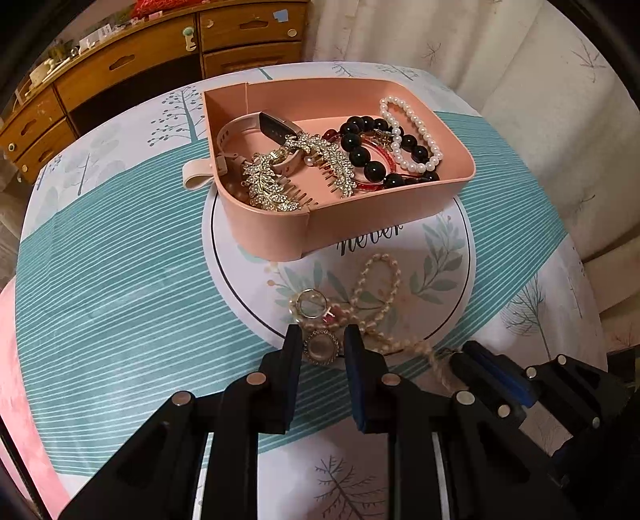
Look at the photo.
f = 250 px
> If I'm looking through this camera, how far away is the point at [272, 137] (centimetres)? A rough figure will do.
17 cm or so.
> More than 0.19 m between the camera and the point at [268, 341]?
no
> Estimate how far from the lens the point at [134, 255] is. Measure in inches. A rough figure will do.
I'd say 5 in.
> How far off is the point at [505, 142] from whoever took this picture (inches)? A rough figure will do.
The point at [505, 142] sits about 10 in away.
